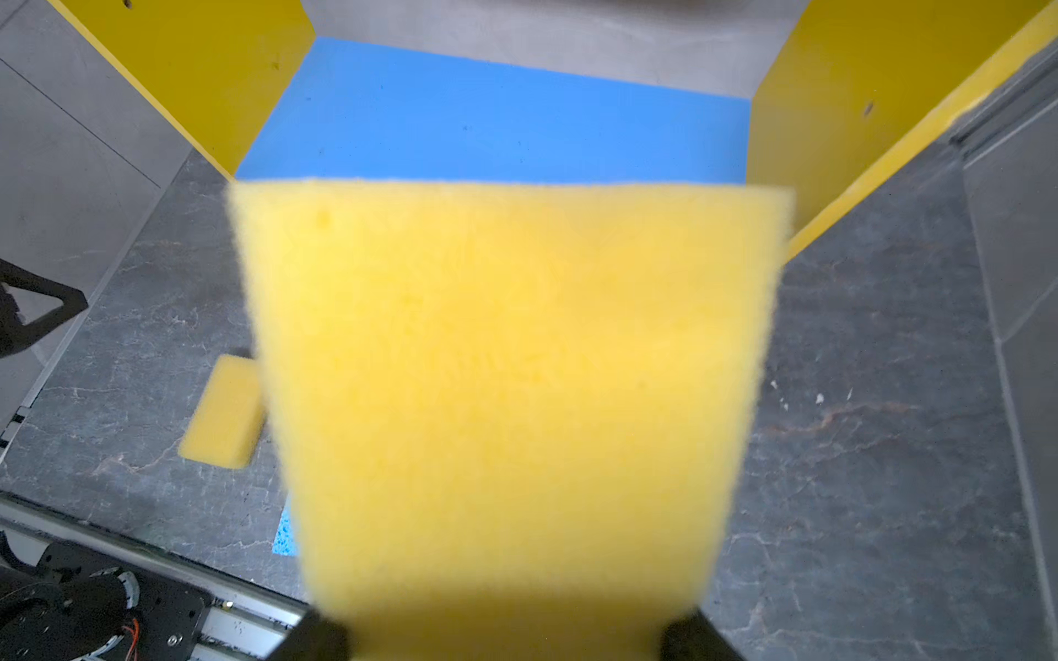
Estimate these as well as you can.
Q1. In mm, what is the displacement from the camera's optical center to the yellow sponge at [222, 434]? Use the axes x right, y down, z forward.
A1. -316, 108, 413

